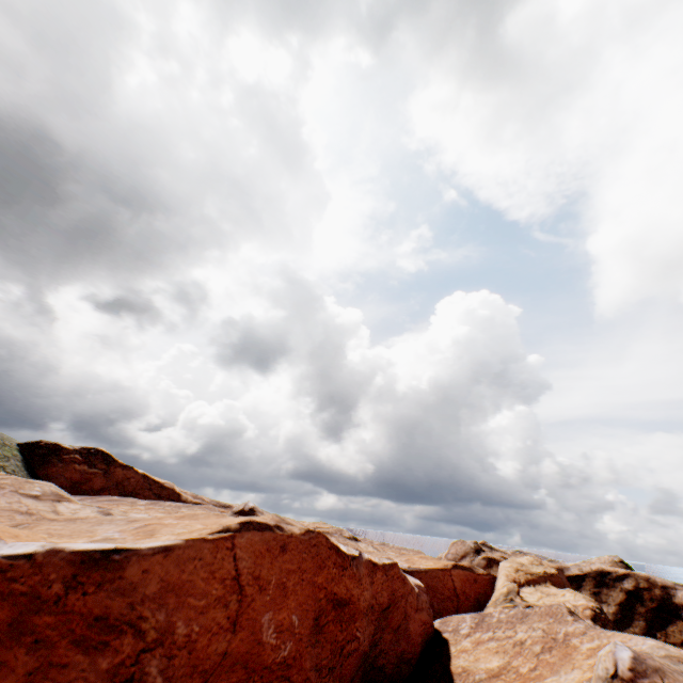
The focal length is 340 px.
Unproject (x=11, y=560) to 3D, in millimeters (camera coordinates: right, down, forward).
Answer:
(-8946, 5940, 9250)

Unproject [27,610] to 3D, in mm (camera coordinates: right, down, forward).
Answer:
(-8362, 7169, 9086)

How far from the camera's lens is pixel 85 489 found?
154 feet

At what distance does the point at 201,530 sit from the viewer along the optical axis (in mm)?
12977

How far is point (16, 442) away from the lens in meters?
48.4

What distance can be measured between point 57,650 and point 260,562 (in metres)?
6.08

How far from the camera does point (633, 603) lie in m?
36.9

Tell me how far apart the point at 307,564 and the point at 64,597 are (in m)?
8.82

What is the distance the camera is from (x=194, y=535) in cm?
1247

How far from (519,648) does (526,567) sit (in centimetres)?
2178

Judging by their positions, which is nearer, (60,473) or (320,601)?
(320,601)

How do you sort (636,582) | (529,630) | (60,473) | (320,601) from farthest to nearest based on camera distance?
(60,473) > (636,582) > (529,630) > (320,601)

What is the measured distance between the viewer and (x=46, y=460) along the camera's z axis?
4747cm

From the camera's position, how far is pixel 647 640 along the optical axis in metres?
16.8

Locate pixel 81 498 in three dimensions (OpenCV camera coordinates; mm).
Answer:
(-27085, 16406, 35594)

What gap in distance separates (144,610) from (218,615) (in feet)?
8.60

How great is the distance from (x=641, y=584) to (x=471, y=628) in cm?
2869

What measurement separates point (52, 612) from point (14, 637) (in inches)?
37.4

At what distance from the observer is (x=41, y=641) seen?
29.9ft

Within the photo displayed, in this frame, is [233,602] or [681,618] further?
[681,618]

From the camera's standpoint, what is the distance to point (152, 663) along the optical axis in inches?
401

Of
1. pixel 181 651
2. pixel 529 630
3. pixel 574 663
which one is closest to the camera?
pixel 181 651

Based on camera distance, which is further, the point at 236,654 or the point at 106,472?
the point at 106,472
